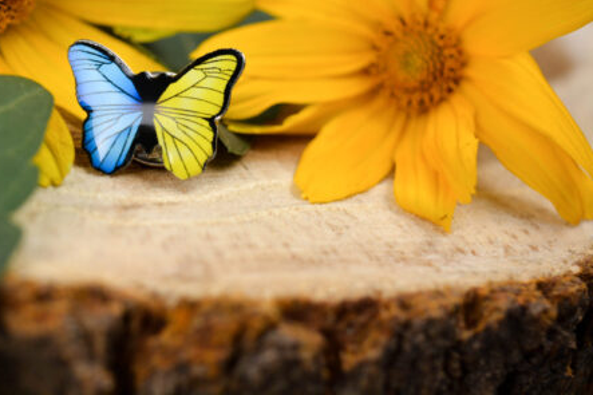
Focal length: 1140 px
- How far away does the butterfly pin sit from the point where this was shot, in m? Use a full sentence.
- The z-distance from the camera to the butterfly pin is 0.168 m.
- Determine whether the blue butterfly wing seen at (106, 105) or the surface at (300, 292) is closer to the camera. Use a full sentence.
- Comparing the blue butterfly wing seen at (106, 105) with the surface at (300, 292), the nearer to the camera is the surface at (300, 292).
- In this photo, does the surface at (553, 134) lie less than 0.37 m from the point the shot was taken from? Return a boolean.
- True
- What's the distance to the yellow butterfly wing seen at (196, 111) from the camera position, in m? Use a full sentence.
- The z-distance from the camera to the yellow butterfly wing seen at (196, 111) is 0.166 m.
